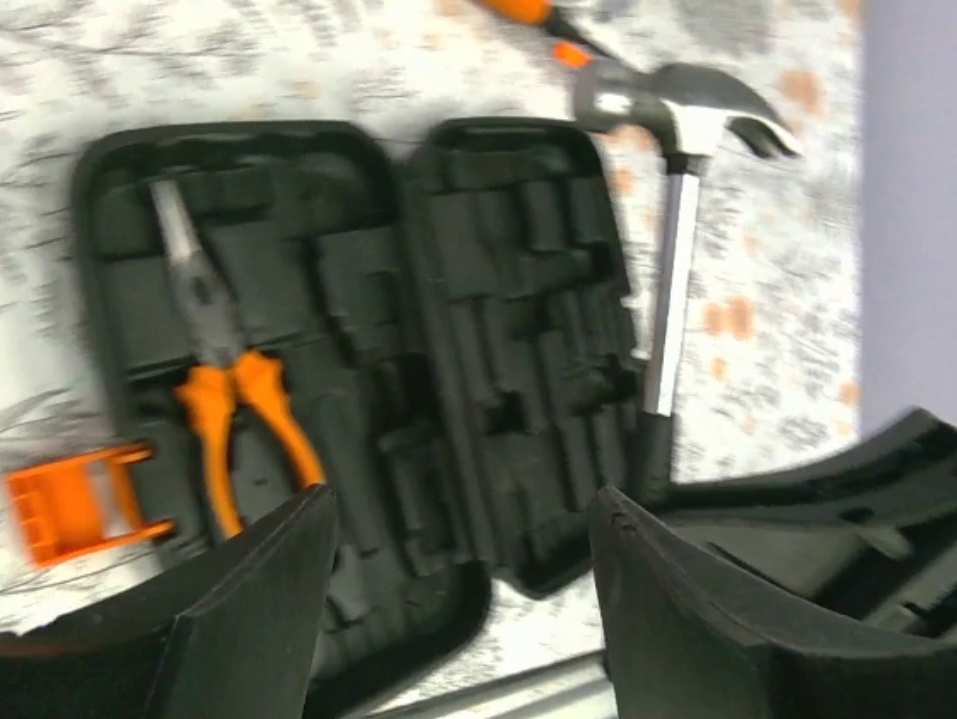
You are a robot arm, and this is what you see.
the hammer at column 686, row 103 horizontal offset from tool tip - right: 6.3 cm
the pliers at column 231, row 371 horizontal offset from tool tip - left: 9.4 cm
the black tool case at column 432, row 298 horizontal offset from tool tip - left: 1.7 cm
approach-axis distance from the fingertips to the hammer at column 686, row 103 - 10.5 cm
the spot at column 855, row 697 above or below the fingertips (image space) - below
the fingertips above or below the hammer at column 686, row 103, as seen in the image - below
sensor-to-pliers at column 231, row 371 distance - 26.4 cm
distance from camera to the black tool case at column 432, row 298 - 31.7 cm
